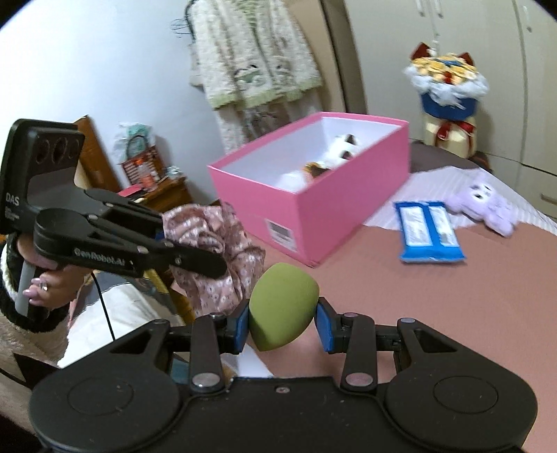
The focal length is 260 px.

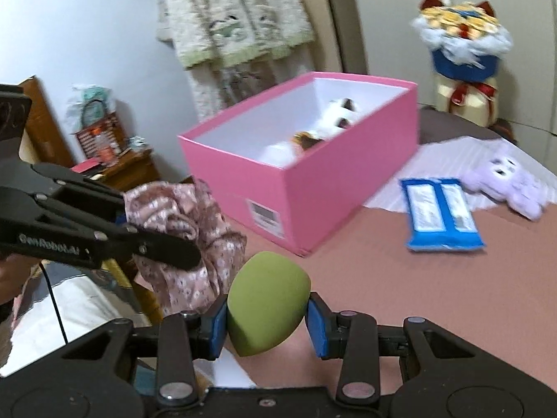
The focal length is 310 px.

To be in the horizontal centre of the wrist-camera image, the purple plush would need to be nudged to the left.
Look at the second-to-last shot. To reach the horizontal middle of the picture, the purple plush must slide left.
